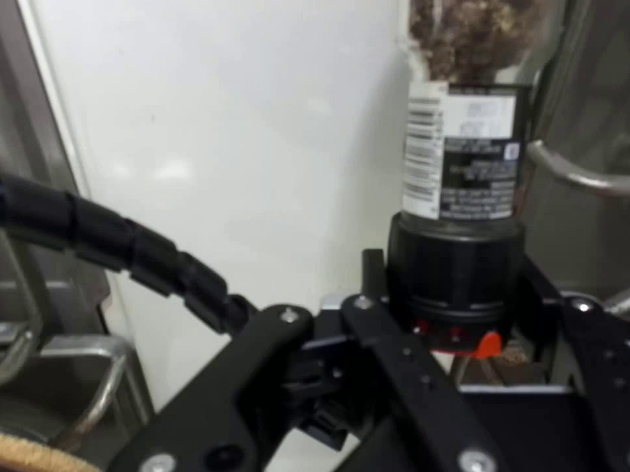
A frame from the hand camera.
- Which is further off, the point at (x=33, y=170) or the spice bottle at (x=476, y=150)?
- I'd go with the point at (x=33, y=170).
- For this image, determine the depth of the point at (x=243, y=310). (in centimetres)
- 18.0 centimetres or so.
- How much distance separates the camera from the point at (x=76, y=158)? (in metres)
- I'd say 0.194 metres.
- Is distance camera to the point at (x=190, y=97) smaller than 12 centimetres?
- nope
